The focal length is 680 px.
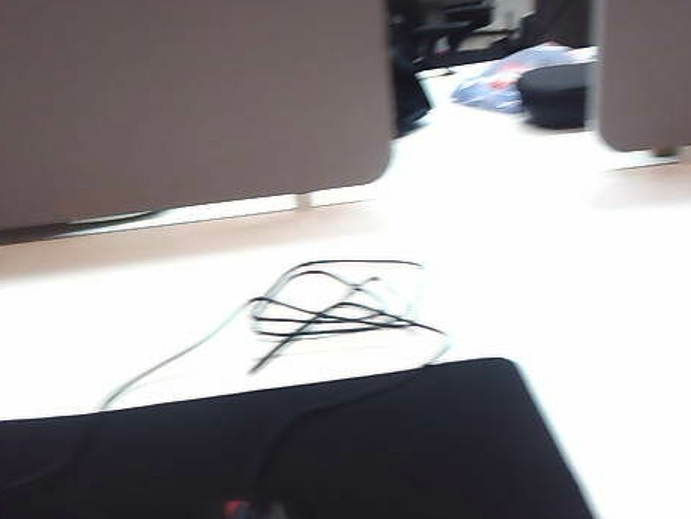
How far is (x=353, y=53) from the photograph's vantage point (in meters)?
0.654

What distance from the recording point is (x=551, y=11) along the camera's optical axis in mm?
3919

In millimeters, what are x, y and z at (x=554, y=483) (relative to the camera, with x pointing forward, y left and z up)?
(329, -100, -108)

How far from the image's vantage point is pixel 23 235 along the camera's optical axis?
759 millimetres

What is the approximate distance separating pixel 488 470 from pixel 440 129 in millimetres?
699

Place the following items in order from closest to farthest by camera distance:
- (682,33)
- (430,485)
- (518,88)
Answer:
(430,485) < (682,33) < (518,88)

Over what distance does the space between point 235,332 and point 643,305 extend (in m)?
0.291

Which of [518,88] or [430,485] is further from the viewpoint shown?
[518,88]

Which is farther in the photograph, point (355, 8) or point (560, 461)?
point (355, 8)

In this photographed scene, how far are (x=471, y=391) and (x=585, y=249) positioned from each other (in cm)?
22.5

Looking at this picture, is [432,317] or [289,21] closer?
[432,317]

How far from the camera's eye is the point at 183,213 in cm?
76.9

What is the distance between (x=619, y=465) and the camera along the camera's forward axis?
1.118ft

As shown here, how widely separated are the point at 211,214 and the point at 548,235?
1.191ft

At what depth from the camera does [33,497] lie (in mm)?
359

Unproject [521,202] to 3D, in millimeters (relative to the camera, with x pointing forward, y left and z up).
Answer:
(679, -173, 56)

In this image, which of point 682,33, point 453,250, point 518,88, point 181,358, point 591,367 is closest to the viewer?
point 591,367

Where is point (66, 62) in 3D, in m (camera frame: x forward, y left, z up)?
(0.646, 0.265, 0.188)

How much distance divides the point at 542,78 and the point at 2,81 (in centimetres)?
65.5

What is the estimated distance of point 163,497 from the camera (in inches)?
13.70

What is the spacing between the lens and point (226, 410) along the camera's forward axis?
0.411 m

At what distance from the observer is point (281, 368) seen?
0.455 metres

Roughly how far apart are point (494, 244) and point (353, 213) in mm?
167
